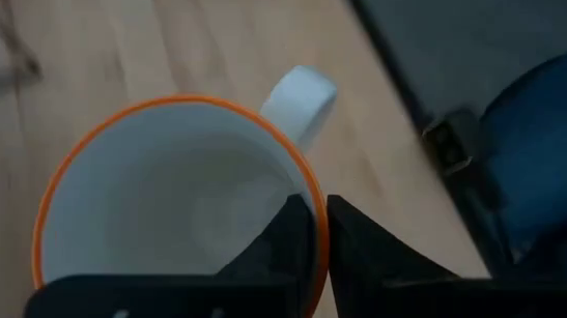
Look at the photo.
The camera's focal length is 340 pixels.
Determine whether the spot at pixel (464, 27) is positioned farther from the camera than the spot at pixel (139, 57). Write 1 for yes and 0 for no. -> 1
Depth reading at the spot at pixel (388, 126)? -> Roughly 328 mm from the viewpoint.
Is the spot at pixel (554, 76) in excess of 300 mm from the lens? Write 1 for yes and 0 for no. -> 1
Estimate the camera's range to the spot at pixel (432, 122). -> Looks like 296 mm.
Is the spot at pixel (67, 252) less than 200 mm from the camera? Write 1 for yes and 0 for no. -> 1
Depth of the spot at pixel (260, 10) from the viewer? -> Depth: 365 mm.
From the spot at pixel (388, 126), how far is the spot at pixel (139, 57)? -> Somewhere around 256 mm.
